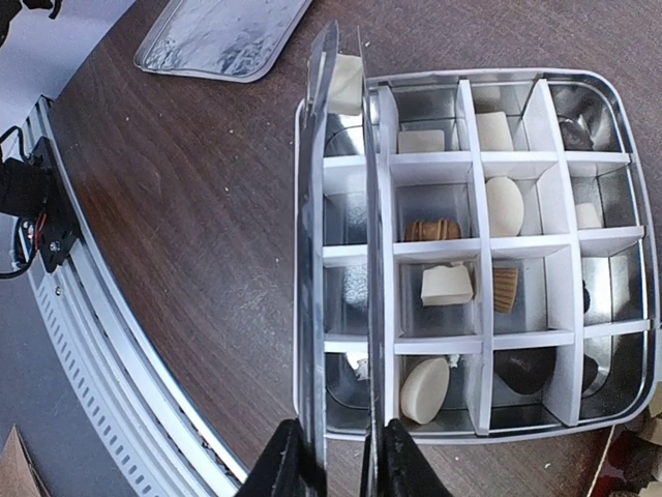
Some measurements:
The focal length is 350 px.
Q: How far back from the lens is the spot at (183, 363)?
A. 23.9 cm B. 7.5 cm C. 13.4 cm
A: A.
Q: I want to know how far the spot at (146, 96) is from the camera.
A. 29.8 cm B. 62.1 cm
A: A.
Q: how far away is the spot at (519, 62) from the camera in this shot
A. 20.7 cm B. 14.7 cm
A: A.
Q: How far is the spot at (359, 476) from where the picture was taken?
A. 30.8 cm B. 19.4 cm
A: B.
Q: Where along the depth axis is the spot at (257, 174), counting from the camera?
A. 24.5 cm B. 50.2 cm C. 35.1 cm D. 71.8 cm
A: A.
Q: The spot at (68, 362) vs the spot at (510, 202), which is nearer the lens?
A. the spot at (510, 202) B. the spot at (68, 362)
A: A.
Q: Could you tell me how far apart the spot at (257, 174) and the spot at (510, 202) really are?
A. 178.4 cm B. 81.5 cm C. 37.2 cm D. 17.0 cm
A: D.
